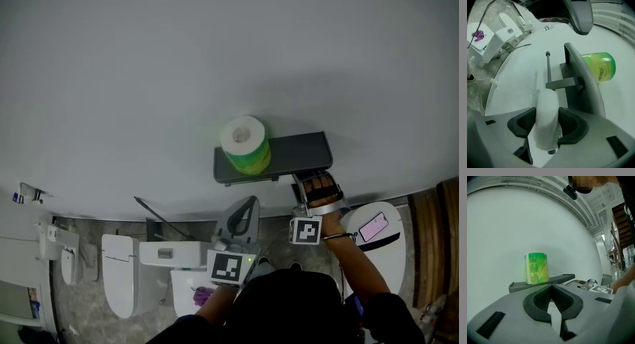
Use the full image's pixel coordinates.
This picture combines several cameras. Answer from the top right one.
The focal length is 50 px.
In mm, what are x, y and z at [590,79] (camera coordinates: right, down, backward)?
(65, -7, -69)

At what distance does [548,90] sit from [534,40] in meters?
0.921

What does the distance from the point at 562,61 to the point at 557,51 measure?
0.370 ft

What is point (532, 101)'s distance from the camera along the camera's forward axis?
19.0cm

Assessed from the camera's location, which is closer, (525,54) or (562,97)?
(562,97)

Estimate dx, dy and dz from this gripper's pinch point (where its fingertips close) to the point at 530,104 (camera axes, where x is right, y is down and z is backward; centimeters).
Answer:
(-7.2, 3.4, -8.0)

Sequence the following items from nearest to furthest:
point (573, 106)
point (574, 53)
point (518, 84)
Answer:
point (574, 53) → point (573, 106) → point (518, 84)

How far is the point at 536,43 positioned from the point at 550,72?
56.4 cm

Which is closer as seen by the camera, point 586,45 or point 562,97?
point 562,97

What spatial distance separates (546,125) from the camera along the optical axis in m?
0.072

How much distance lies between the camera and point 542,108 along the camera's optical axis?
0.275 ft

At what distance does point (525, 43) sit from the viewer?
0.726 meters

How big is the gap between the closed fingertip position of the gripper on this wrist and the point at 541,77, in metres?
0.149

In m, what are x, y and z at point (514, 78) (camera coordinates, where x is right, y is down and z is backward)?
(-0.259, -0.036, -0.298)

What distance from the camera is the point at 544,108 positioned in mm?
84

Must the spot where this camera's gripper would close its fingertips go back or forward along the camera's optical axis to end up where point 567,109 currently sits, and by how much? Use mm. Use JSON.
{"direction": "back", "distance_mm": 28}

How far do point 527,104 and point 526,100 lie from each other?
0.065ft

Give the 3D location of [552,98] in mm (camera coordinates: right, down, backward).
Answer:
(2, 29, -95)

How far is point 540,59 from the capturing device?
0.978 ft

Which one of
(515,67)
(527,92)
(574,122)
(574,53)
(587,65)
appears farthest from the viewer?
(515,67)

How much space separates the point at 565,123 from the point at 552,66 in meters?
0.229

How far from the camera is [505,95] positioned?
0.257m

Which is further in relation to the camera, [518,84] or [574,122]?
[518,84]

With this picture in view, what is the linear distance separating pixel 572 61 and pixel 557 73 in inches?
3.30

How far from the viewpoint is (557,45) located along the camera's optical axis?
326mm

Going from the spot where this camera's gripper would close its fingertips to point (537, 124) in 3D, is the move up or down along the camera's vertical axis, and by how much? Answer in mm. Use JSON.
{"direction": "down", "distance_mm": 23}

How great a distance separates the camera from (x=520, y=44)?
2.910 ft
